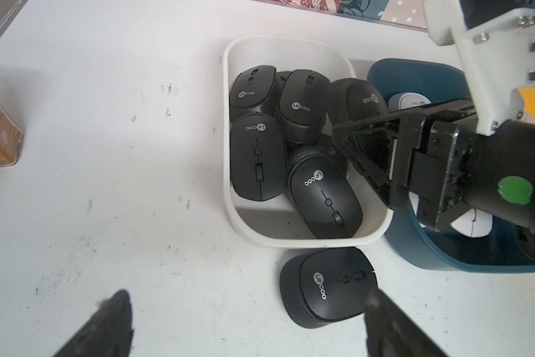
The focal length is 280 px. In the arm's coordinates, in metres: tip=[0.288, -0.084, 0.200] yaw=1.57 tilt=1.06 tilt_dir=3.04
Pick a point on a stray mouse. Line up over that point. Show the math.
Stray mouse: at (327, 287)
Spot straight below the gripper: (210, 325)
Gap right in the image ≈ 0.100 m
Gap up in the image ≈ 0.026 m
Image right, in the arm's axes = (cos(yaw), sin(yaw)) = (cos(1.57), sin(1.57)) = (0.001, 1.000)
Image up, in the arm's axes = (-sin(yaw), cos(yaw)) = (-1.000, 0.001)
Move = gap right · image right + gap up · image up = 0.100 · (0.001, 1.000) + 0.026 · (-1.000, 0.001) = (-0.026, 0.100) m
New position = tip + move = (0.288, -0.084) + (-0.026, 0.100) = (0.262, 0.016) m
Distance to move = √((-0.026)² + 0.100²) = 0.103 m
Lined up before moving (within 0.02 m)? 0.103 ≥ 0.02, so no
